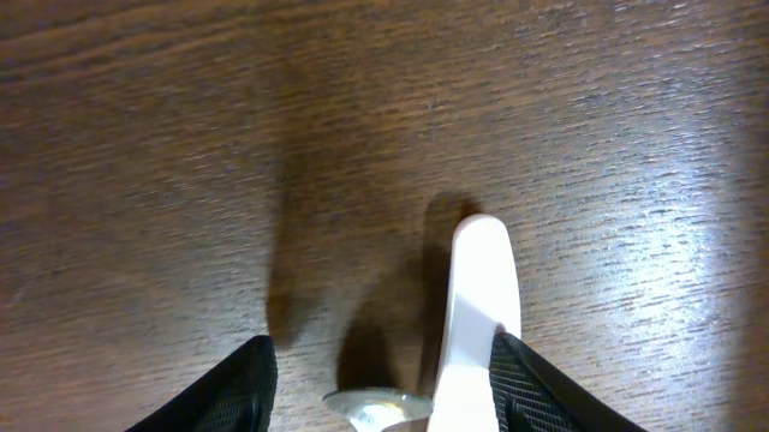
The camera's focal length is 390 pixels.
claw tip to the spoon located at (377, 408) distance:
0.020 meters
